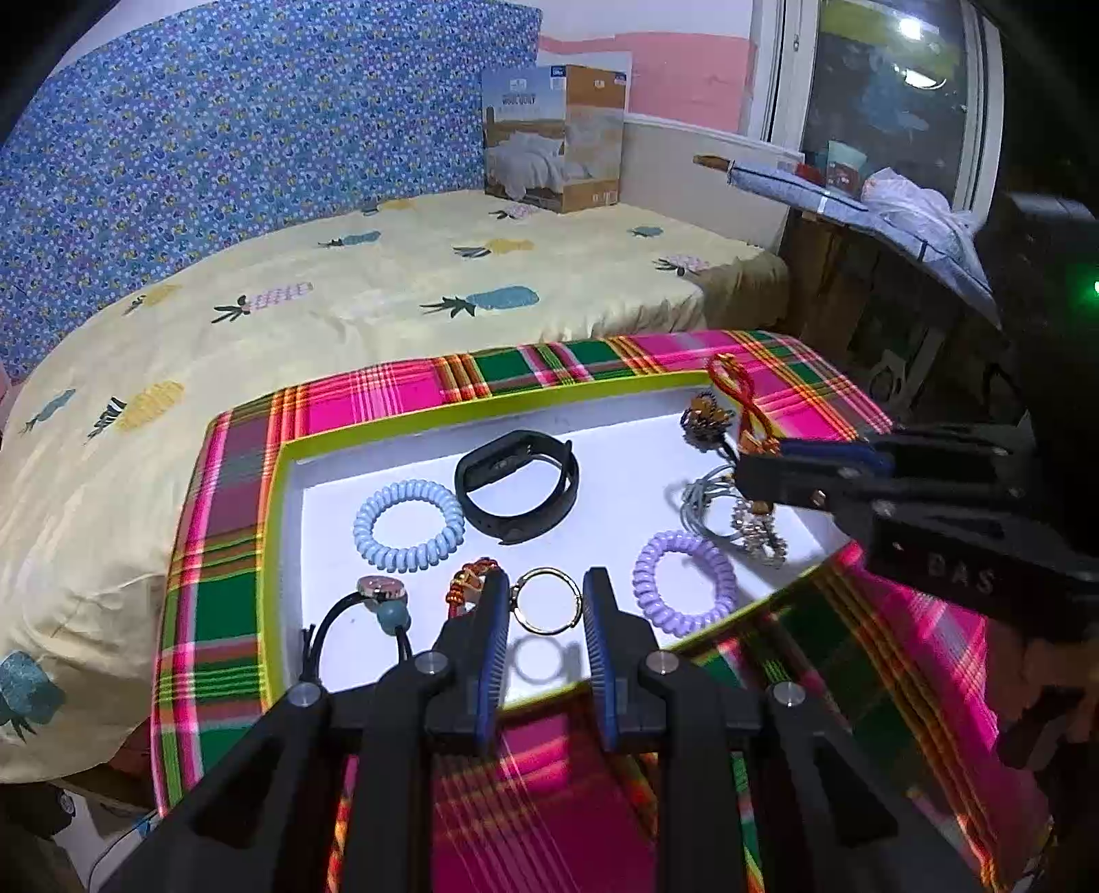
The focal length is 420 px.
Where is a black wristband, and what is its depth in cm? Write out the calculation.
Location: (490, 463)
Edge pixels: (462, 509), (577, 462)
Size in the image = √((577 − 462)² + (509 − 462)²) = 124 px
Real size ≈ 6.3 cm
Depth = focal length × real size / size in the image = 420 × 6.3 / 124 = 21.3 cm
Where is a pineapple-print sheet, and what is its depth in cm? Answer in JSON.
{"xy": [425, 258], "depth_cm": 73.7}
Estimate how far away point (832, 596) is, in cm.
18.5
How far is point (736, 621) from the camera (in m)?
0.158
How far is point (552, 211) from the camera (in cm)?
114.9
